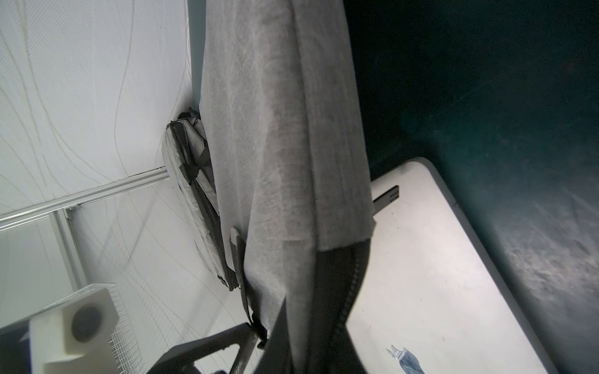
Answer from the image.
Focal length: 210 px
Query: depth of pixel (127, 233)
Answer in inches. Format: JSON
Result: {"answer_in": 26.0}
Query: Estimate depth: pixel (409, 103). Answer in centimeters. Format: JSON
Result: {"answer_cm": 12.9}
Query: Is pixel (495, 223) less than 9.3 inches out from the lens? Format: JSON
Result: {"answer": true}
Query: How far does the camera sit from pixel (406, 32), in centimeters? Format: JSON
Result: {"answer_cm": 11.8}
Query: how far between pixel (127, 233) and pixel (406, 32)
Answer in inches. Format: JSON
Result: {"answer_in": 33.5}
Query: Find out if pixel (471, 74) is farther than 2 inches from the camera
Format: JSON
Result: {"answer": true}
